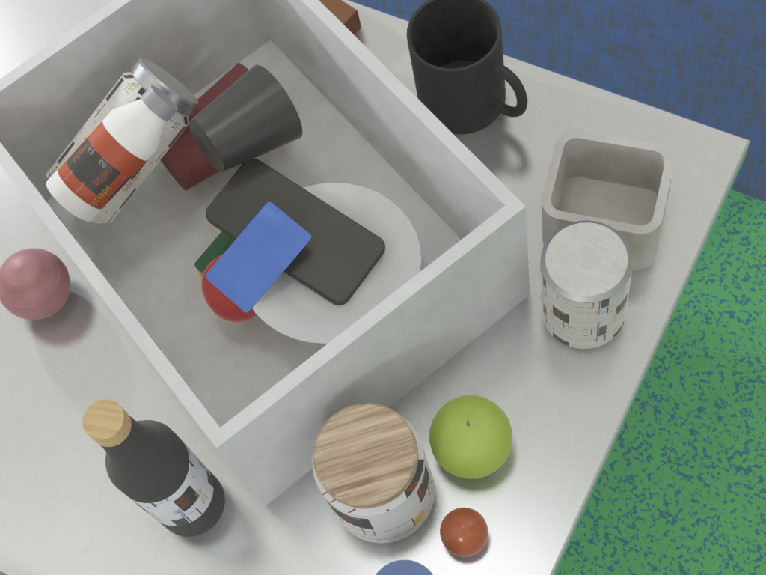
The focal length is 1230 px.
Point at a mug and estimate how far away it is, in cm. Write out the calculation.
Location: (458, 46)
Endpoints: (414, 79), (502, 48)
Apparent span = √((502 - 414)² + (79 - 48)²) = 93 px
Real span ≈ 8.6 cm
Distance = focal length × real span / apparent span = 1230 × 8.6 / 93 = 113.7 cm
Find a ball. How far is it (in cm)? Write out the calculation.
Location: (464, 531)
Endpoints: (464, 507), (464, 556)
Apparent span = 556 - 507 = 49 px
Real span ≈ 3.9 cm
Distance = focal length × real span / apparent span = 1230 × 3.9 / 49 = 97.9 cm
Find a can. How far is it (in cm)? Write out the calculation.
Location: (585, 284)
Endpoints: (541, 284), (629, 284)
Apparent span = 629 - 541 = 88 px
Real span ≈ 7.1 cm
Distance = focal length × real span / apparent span = 1230 × 7.1 / 88 = 99.2 cm
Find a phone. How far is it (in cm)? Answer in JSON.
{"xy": [330, 230], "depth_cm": 106.7}
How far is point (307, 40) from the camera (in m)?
1.137
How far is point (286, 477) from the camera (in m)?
1.043
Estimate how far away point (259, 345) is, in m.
1.119
